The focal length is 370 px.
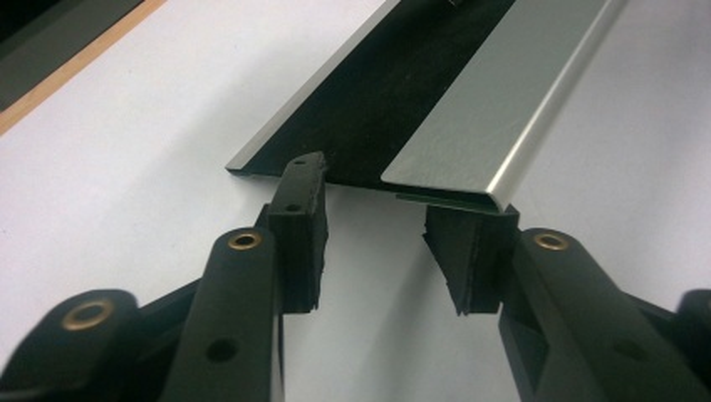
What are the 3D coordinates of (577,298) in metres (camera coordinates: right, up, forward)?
(0.037, -0.016, 0.060)

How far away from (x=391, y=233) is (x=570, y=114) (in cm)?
9.7

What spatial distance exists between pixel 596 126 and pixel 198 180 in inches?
7.58

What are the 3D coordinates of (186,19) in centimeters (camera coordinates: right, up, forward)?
(-14.8, 16.0, 31.7)

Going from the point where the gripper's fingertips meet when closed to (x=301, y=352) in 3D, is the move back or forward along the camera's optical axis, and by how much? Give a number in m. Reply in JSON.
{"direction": "forward", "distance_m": 0.023}

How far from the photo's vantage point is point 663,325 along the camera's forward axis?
0.204 ft

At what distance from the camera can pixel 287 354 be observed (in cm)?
13.1

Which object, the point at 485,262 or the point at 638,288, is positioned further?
the point at 638,288

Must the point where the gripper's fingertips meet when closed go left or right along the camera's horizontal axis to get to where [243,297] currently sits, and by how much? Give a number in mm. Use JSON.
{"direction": "left", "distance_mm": 24}

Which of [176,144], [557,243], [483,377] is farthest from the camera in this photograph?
[176,144]

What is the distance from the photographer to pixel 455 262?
87 millimetres

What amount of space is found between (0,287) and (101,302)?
18.7 cm

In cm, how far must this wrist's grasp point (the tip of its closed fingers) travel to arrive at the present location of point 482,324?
6.1

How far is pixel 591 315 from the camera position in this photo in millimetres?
57

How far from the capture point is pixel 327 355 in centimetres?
12.8

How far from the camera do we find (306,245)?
0.268 ft

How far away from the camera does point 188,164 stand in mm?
204

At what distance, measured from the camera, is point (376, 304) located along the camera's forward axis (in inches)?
5.28

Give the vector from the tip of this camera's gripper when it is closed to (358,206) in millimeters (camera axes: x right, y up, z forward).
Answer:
(-4, -7, 53)

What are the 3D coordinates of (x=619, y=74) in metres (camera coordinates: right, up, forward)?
(0.123, 0.059, 0.168)

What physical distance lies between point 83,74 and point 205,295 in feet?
1.115

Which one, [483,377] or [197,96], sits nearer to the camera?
[483,377]

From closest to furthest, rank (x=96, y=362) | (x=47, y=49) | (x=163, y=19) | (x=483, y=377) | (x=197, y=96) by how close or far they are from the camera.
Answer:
(x=96, y=362) → (x=483, y=377) → (x=197, y=96) → (x=163, y=19) → (x=47, y=49)

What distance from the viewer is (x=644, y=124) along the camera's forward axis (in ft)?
0.490

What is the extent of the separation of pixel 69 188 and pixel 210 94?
0.334 feet

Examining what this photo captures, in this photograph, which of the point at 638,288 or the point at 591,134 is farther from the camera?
the point at 591,134

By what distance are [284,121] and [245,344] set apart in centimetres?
15.8
